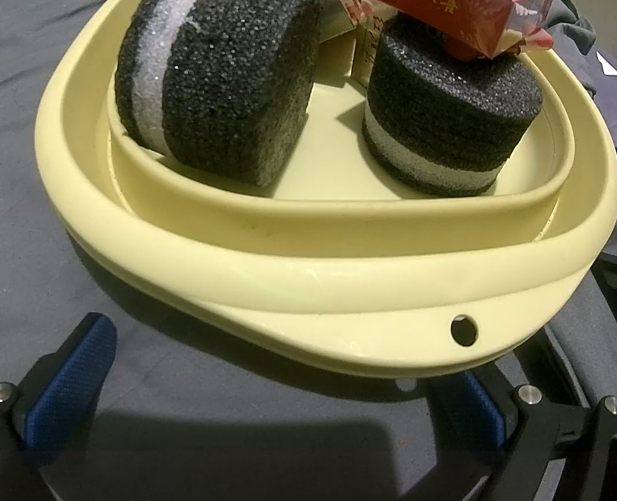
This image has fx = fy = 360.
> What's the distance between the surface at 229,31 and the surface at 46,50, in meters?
0.210 m
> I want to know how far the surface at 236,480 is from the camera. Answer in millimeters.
90 mm
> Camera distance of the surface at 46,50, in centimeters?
17.4 cm
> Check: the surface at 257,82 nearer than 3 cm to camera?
No
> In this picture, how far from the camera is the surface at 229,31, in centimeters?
8.0 cm
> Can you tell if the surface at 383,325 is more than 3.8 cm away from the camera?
Yes
